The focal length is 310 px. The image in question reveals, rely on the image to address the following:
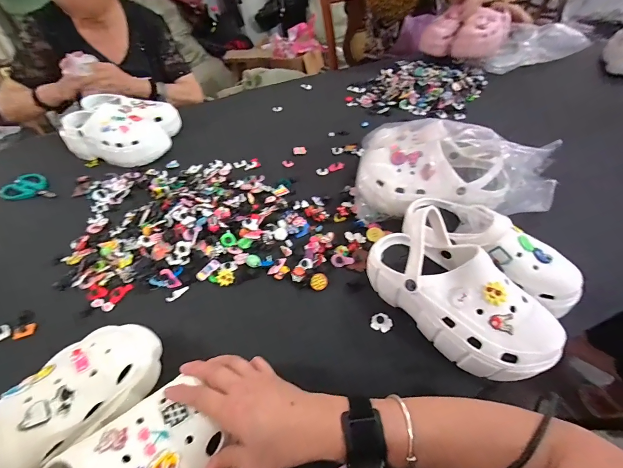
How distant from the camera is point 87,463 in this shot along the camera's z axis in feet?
0.900

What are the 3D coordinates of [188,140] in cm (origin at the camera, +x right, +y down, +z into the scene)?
(-37.6, -28.6, 96.0)

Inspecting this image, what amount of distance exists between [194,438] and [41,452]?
0.147m

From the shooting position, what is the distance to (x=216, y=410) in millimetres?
294

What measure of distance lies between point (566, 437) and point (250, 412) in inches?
10.87

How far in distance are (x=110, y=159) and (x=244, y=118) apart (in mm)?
419

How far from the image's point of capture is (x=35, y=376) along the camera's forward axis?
346 mm

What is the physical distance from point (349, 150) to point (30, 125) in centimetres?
247.7

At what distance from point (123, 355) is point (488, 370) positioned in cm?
43.4

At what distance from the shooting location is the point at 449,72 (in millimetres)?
948

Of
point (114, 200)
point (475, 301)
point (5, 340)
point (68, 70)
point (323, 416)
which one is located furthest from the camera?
point (68, 70)

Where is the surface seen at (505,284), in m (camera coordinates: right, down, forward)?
(0.236, 0.061, 0.380)

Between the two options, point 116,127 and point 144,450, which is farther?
point 116,127

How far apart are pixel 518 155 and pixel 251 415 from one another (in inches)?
20.11

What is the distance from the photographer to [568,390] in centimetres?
105.9

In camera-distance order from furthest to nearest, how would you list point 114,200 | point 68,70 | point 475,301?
point 68,70, point 114,200, point 475,301

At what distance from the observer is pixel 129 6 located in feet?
3.077

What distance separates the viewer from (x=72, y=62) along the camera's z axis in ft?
2.592

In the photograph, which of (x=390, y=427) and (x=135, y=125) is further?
(x=135, y=125)

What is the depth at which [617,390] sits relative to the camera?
1060 millimetres

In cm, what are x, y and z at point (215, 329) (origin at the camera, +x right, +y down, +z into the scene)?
(-15.0, 14.8, 48.7)

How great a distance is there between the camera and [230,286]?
50.9 cm

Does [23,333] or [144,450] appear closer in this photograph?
[144,450]
